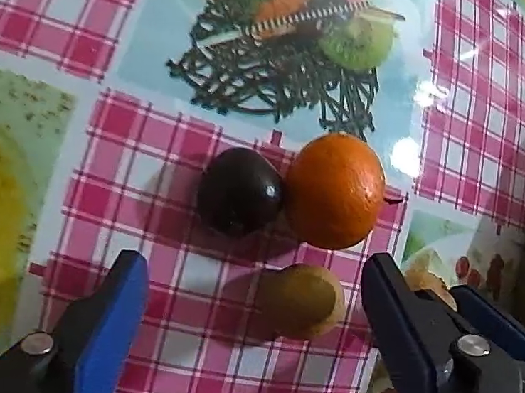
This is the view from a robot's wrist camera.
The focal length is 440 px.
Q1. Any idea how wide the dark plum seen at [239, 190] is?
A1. 26mm.

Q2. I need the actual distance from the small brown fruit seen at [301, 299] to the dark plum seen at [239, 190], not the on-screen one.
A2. 39mm.

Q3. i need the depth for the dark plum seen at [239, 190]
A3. 124mm.

